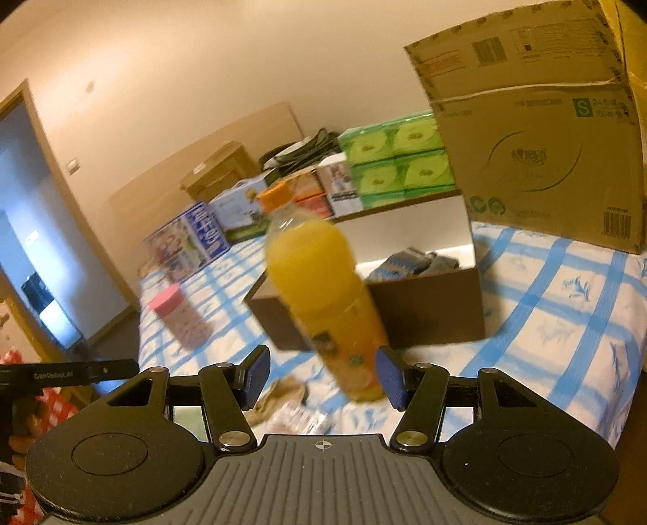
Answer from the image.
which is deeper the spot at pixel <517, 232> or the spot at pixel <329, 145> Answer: the spot at pixel <329, 145>
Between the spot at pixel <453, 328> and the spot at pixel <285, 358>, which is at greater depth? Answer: the spot at pixel <285, 358>
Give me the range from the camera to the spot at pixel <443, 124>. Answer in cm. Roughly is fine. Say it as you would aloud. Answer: fifty centimetres
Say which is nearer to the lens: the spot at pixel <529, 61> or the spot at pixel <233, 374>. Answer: the spot at pixel <233, 374>
